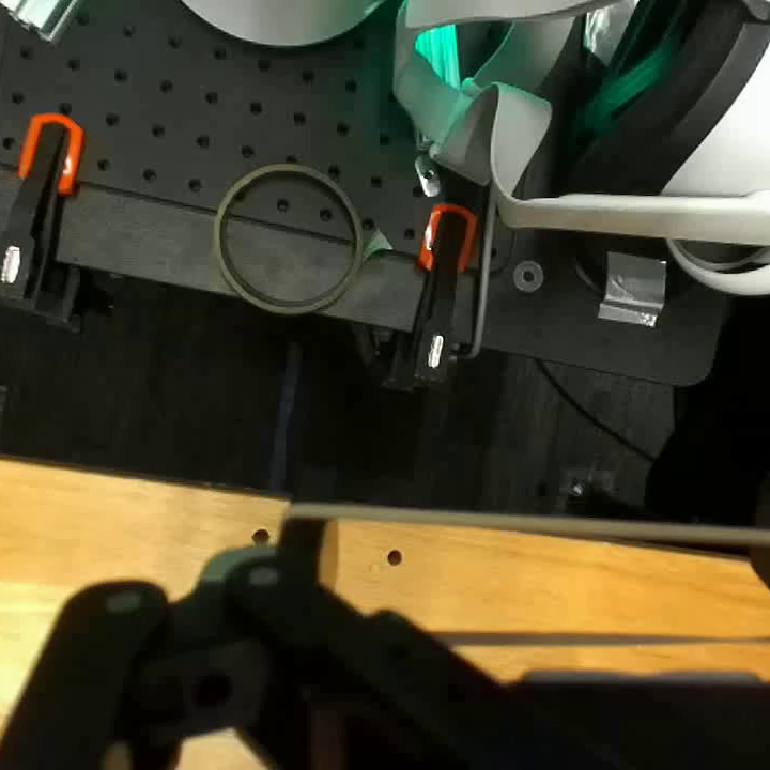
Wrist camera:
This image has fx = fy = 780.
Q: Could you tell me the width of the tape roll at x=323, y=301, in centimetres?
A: Approx. 8.5 centimetres.
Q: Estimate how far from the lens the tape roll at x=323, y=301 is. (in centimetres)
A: Approx. 44.8 centimetres.
